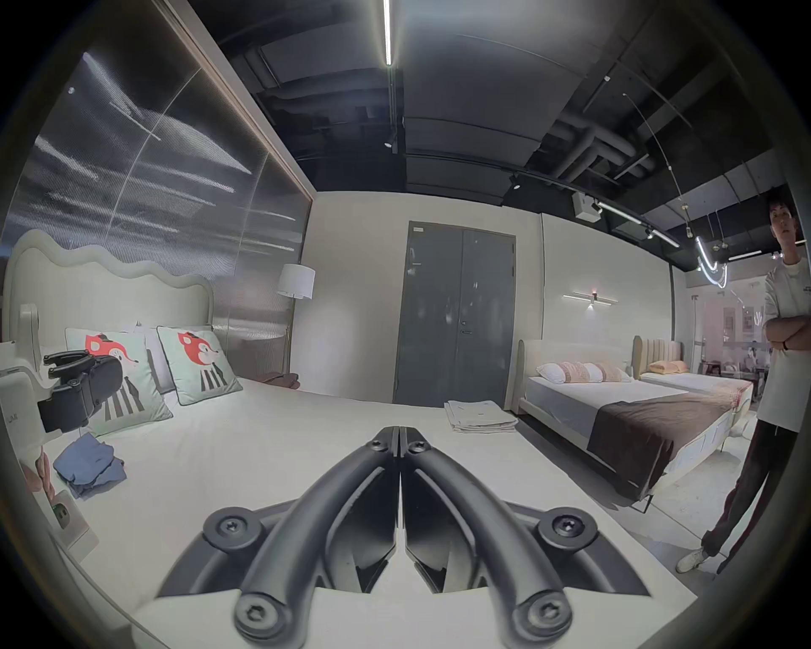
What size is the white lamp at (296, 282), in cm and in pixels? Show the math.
Real size ≈ 32.2 cm
Edge pixels: (293, 298), (300, 264)
Apparent size = √((300 − 293)² + (298 − 264)²) = 35 px
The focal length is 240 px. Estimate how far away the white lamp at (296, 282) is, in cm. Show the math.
Depth = focal length × real size / apparent size = 240 × 32.2 / 35 = 220.8 cm
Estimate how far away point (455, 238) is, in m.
2.91
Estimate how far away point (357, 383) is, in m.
2.85
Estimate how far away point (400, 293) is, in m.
2.89
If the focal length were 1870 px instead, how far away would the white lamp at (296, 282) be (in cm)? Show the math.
Depth = focal length × real size / apparent size = 1870 × 32.2 / 35 = 1720.4 cm
